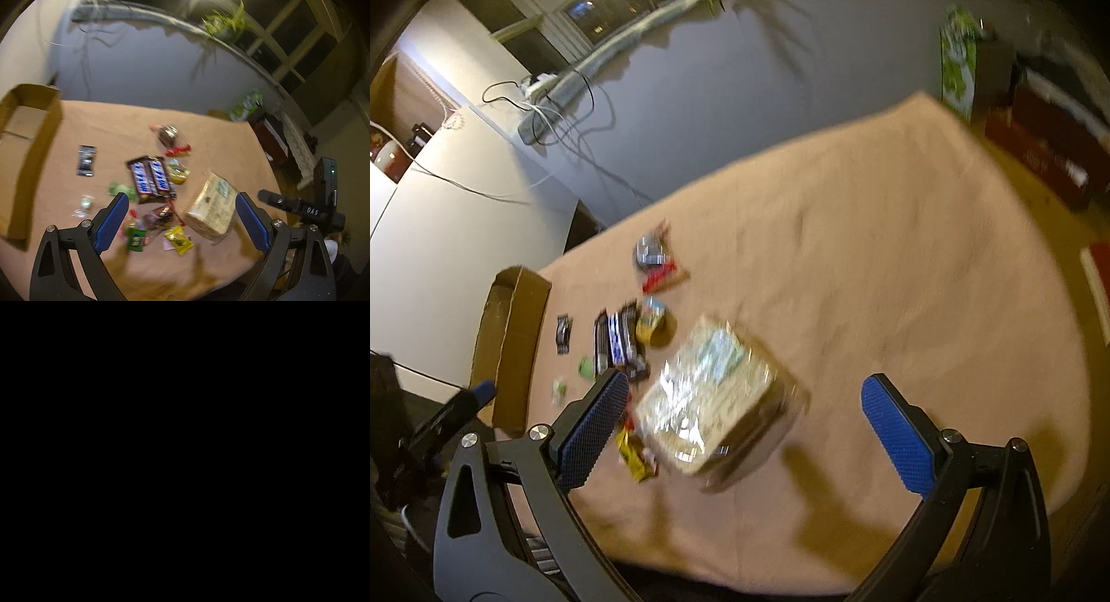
Question: How far is the cracker pack at (712, 402) away from pixel (700, 272)? Answer in a sentence.
Answer: It comes to 129 mm.

Question: How far is pixel (619, 281) away from pixel (830, 254)? Answer in a sentence.
Answer: It comes to 233 mm.

Question: How far is pixel (552, 128) away from pixel (845, 210)? Answer in a sentence.
Answer: It comes to 727 mm.

Question: How far is pixel (697, 382) away from pixel (849, 186)? Answer in a sentence.
Answer: It comes to 209 mm.

